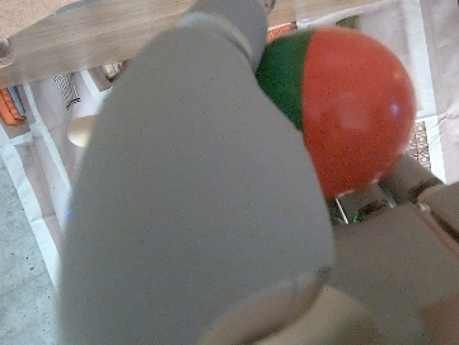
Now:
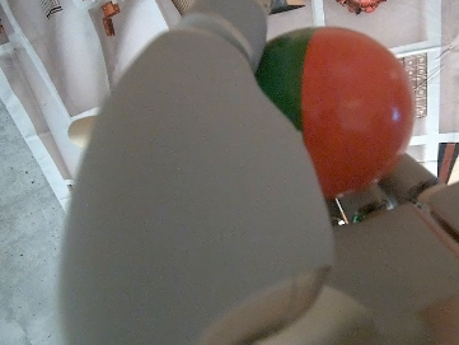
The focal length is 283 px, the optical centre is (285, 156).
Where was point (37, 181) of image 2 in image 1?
[36, 267]
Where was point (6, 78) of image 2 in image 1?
[22, 164]
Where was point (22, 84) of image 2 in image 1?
[36, 169]
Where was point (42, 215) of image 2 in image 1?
[36, 306]
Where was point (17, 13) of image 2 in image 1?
[40, 105]
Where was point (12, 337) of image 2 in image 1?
out of view
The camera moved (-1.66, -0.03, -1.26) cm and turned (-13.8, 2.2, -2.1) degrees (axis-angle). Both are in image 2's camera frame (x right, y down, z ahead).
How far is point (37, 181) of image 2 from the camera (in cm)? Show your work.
Same point in image 1: (36, 267)
Lens distortion: small, but non-square pixels can throw off triangulation
Estimated depth: about 88.6 cm
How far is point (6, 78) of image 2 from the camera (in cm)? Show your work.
Same point in image 1: (22, 164)
Lens distortion: small, but non-square pixels can throw off triangulation
Estimated depth: about 73.2 cm
